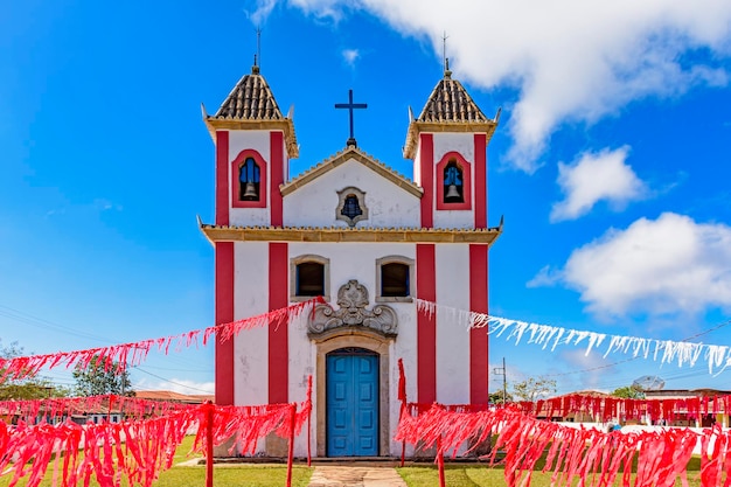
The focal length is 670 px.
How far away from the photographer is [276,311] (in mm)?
14023

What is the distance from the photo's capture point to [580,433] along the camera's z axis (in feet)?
13.9

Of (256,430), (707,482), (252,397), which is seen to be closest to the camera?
(707,482)

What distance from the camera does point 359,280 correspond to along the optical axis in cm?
1489

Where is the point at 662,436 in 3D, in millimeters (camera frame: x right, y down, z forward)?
(1628, 1055, 3691)

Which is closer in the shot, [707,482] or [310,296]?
[707,482]

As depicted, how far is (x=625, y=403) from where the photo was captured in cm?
956

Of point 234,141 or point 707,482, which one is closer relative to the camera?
point 707,482

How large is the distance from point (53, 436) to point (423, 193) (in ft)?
39.6

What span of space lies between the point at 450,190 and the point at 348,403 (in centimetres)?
529

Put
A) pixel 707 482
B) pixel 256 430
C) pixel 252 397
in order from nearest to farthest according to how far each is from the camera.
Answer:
1. pixel 707 482
2. pixel 256 430
3. pixel 252 397

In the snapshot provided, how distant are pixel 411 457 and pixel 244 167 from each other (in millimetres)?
7414

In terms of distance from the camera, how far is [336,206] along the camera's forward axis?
1525 centimetres

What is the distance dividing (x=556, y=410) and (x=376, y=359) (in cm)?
568

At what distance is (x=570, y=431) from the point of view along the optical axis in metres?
4.38

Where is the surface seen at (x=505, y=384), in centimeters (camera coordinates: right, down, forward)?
(975, 987, 4709)

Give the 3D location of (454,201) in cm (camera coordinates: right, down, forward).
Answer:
(206, -97, 1552)

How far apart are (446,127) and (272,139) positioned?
4.03 m

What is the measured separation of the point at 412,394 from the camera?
47.8ft

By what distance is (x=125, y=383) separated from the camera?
145 ft

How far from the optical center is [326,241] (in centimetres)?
1495

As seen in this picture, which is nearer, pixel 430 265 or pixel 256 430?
pixel 256 430

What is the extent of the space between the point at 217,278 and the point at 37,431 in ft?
35.9
